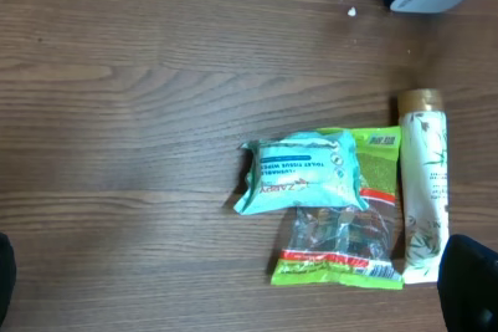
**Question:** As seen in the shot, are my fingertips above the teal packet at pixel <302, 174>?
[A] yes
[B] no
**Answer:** [B] no

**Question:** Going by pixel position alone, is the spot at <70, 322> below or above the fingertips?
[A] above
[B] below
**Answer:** [B] below

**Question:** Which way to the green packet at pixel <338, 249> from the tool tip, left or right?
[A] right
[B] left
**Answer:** [A] right

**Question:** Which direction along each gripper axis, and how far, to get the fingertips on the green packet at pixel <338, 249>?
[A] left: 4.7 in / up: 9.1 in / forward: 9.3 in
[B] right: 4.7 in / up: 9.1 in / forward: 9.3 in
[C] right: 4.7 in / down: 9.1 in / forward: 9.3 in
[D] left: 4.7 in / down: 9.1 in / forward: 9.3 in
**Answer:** [C] right: 4.7 in / down: 9.1 in / forward: 9.3 in

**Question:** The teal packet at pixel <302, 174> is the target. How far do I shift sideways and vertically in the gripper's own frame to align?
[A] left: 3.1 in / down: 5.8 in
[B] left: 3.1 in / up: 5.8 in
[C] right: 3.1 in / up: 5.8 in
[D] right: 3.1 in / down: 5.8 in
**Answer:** [D] right: 3.1 in / down: 5.8 in

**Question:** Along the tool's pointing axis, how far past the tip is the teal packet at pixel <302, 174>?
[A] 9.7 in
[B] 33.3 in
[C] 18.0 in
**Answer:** [A] 9.7 in

